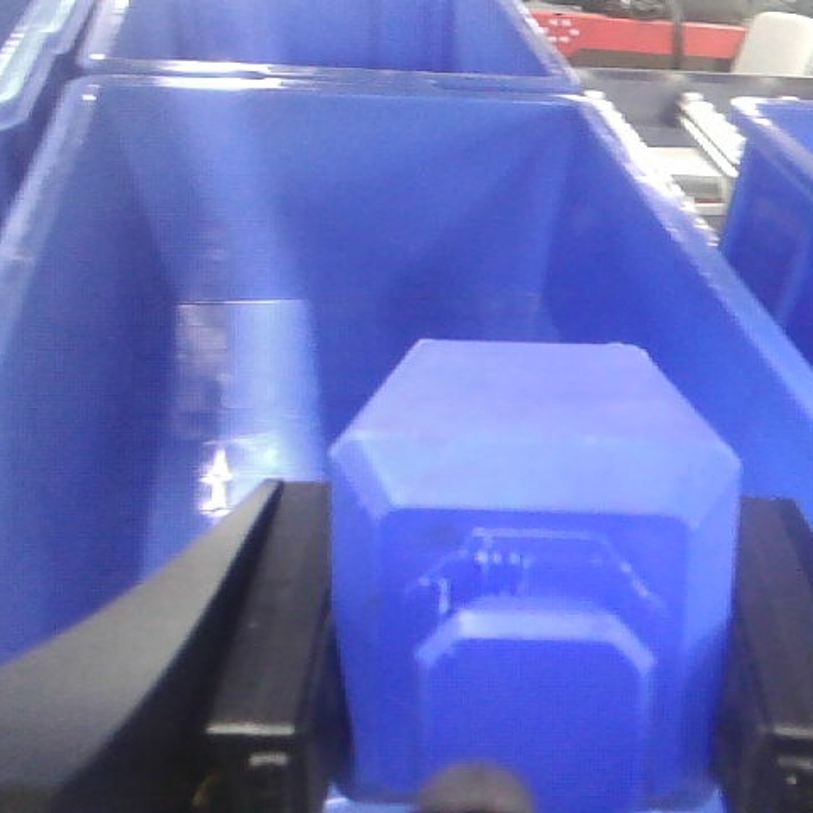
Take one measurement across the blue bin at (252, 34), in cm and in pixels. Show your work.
Actual size ≈ 35.0 cm
Opposite edges: (89, 28), (551, 47)
Size in the image = √((551 − 89)² + (47 − 28)²) = 462 px
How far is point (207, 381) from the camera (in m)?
0.556
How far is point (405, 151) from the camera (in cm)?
59.1
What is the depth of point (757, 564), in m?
0.095
